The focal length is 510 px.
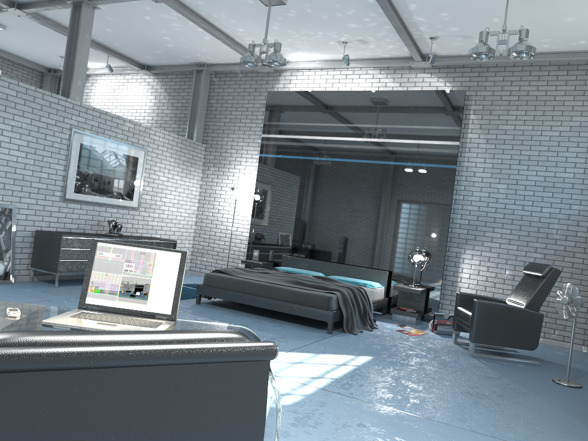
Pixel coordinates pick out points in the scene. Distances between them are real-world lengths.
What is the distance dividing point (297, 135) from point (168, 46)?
276 centimetres

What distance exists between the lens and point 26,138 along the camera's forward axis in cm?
647

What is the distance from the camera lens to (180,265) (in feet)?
6.45

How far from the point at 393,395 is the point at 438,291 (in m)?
4.00

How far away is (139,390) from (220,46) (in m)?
8.55

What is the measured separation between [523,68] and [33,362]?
26.4 ft

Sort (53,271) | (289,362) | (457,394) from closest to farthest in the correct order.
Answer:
(457,394) < (289,362) < (53,271)

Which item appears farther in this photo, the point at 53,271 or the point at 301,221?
the point at 301,221

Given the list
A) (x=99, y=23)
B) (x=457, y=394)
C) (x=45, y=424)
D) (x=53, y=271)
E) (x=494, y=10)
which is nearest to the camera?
(x=45, y=424)

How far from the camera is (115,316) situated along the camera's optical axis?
1.89 metres

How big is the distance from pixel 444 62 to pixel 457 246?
2769 mm

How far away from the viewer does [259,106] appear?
930 centimetres

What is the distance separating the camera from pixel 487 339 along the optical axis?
5516 mm

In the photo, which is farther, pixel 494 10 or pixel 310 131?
pixel 310 131

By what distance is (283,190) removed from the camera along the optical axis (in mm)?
8803

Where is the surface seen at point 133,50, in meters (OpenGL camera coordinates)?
(-2.95, 3.13, -9.36)

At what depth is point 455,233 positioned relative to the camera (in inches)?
300

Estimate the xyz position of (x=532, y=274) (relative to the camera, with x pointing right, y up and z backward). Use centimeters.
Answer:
(275, -63, -587)

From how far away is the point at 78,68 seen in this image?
708 centimetres

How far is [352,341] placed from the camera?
5538mm

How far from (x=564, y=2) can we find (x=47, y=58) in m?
9.63

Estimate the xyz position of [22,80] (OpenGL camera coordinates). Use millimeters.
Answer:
(-5965, 3068, -11172)

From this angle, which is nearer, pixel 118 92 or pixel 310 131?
pixel 310 131
